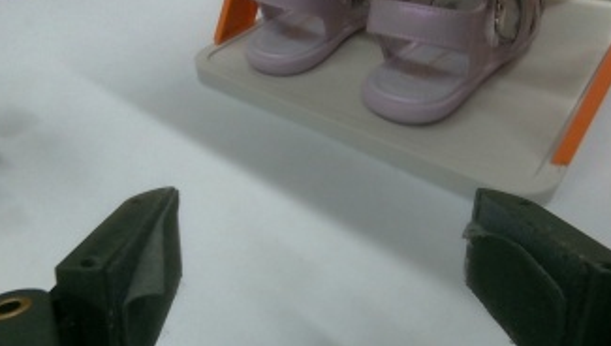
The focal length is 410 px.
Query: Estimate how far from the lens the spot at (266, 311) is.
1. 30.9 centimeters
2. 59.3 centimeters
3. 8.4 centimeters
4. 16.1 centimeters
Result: 4
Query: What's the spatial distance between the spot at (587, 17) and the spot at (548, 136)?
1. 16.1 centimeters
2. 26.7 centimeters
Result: 1
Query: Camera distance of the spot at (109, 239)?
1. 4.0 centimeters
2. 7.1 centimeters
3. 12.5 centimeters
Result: 2
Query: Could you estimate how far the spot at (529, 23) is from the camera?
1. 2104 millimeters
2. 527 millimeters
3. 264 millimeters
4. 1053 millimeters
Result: 3
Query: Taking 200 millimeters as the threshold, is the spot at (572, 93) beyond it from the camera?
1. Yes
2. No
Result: 1
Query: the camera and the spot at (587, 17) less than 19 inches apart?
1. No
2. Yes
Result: 2
